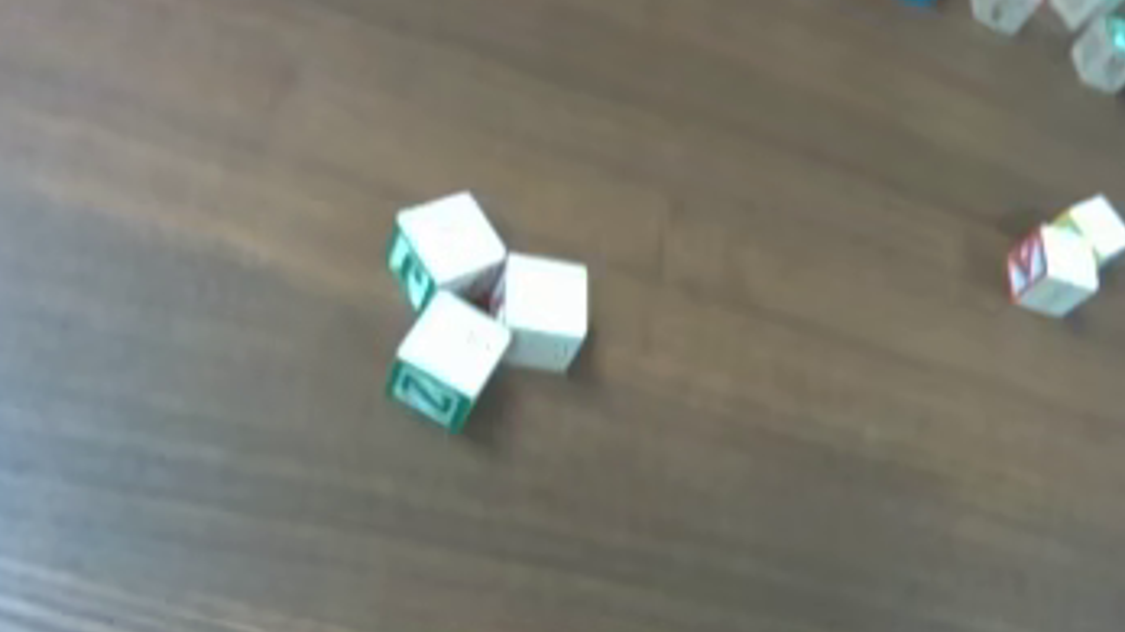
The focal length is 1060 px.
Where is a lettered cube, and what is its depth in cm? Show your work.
Position in the image: (449, 354)
Opposite edges: (418, 409), (477, 308)
Span in pixels = sqrt((477 - 418)**2 + (409 - 308)**2) = 117 px
Actual span ~ 4.0 cm
Distance from the camera = focal length * actual span / span in pixels = 1060 * 4.0 / 117 = 36.2 cm
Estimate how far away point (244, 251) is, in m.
0.376
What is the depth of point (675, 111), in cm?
49.2
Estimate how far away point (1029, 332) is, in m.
0.516
